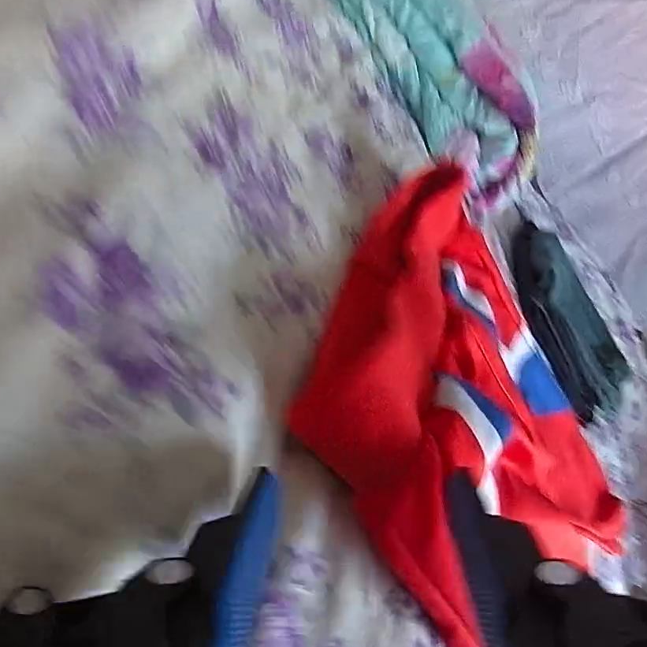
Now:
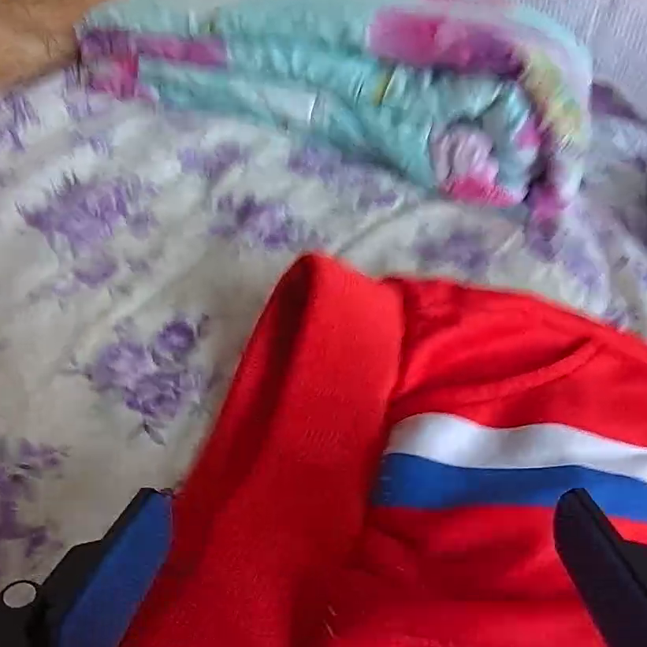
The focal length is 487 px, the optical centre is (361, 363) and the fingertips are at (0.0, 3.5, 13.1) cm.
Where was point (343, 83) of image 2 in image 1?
[430, 57]
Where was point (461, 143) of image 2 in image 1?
[468, 140]
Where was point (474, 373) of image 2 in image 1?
[467, 260]
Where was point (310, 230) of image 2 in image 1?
[390, 135]
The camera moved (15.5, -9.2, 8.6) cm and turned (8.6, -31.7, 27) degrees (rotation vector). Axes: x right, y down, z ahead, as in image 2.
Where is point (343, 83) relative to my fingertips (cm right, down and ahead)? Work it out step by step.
In image 1: (430, 57)
Lens distortion: too large to triangulate
Depth: about 28.3 cm
Right of the camera: about -1.1 cm
Down from the camera: about -18.4 cm
From the fingertips = (right, down, depth) - fingertips = (-1.1, -18.4, 28.3) - (0.0, 3.5, 13.1) = (-1.1, -21.9, 15.2) cm
Between the fingers? no
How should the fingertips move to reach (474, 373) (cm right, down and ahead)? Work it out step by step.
In image 1: (467, 260)
Lens distortion: small
Corrected for the turn = (467, 260) rotated by (-8.6, 31.7, -27) degrees = (739, 194)
Shift in x = 739 - 474 = 265 px
Pixels from centre = 739 - 361 = 378 px
Depth = (focal length * move right - pixels from centre * move ahead) / shift = (487 * 15.5 - 378 * 8.6) / 265 = (7548.5 - 3250.8) / 265 = 4297.7 / 265 = 16.2 cm
Right of the camera = (x - centre x) * depth / focal length = (474 - 361) * 16.2 / 487 = 3.8 cm
Down from the camera = (y - centre y) * depth / focal length = (373 - 363) * 16.2 / 487 = 0.3 cm
From the fingertips = (right, down, depth) - fingertips = (3.8, 0.3, 16.2) - (0.0, 3.5, 13.1) = (3.8, -3.2, 3.1) cm
Between the fingers? no
